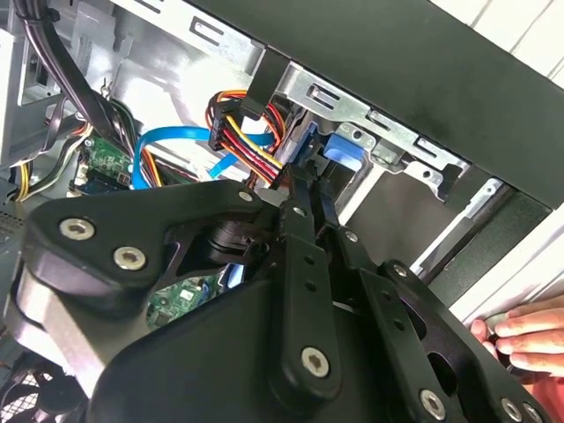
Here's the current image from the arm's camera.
how far apart the point at (275,45) and the point at (305,337)
In millimetres, please. Leave out the unit. Answer: 96
between the point at (95,66) and the point at (420,299) which is further from camera Answer: point at (95,66)
For this photo, is the point at (305,337) or the point at (254,117) closer to the camera? Answer: point at (305,337)
The point at (275,45) vs the point at (92,320): is the first one nearer the camera? True or false? Answer: false
How much distance separates the camera from the point at (305,272)? In millimetres, please. Leave out the unit. Answer: 88
